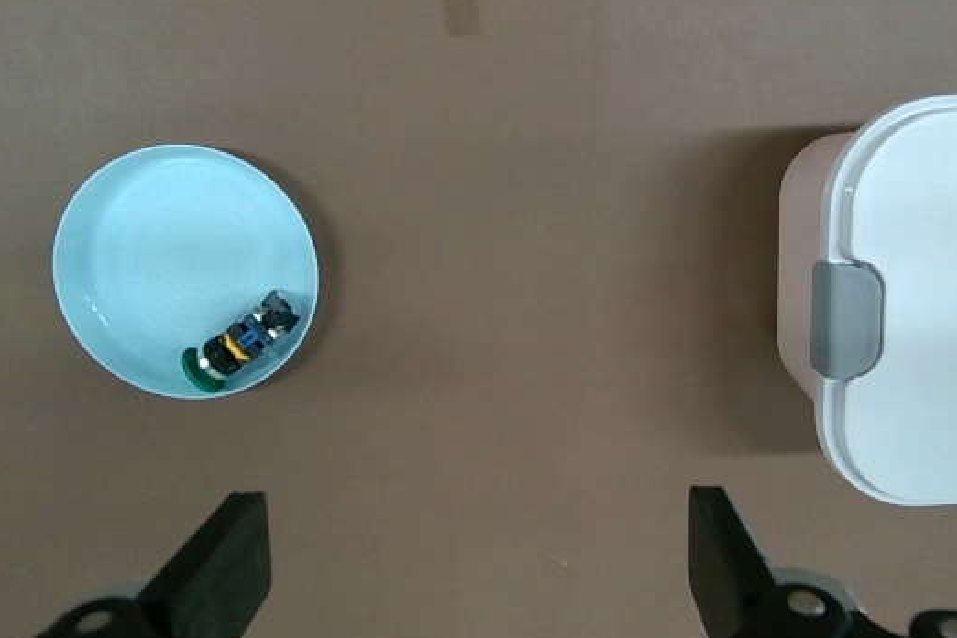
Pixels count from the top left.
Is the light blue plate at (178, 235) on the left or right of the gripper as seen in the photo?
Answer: left
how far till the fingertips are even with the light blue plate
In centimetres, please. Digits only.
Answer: 35.4
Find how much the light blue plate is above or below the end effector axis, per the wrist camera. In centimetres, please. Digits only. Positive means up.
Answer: 3.0
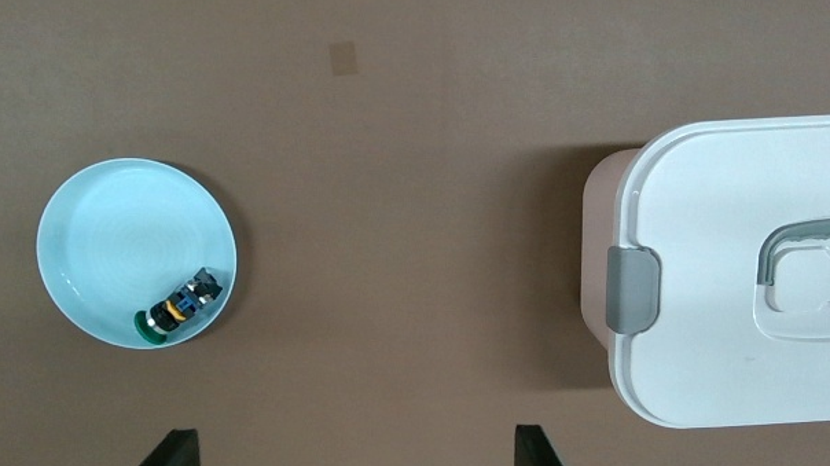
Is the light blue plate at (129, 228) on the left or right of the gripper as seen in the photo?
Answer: left
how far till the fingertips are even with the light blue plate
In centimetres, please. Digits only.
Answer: 35.3
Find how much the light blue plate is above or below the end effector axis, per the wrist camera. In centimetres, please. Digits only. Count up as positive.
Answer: 3.8
